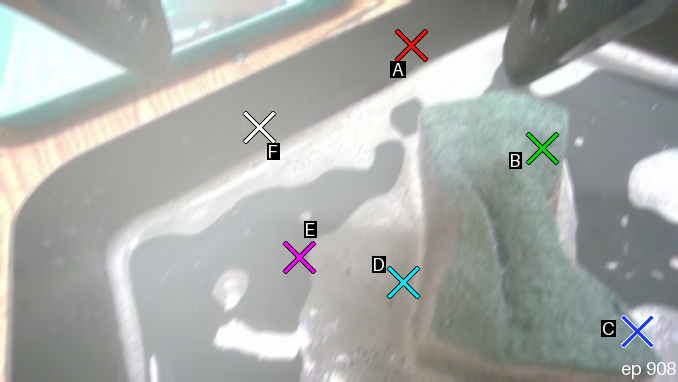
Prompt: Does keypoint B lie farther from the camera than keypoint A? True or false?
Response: False.

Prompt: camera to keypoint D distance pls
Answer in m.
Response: 0.117 m.

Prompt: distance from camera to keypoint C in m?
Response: 0.075 m.

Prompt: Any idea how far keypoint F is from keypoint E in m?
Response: 0.062 m.

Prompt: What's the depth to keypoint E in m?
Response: 0.128 m.

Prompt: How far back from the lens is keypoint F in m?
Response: 0.154 m.

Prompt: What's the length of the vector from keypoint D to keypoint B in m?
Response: 0.062 m.

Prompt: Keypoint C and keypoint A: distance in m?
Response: 0.147 m.

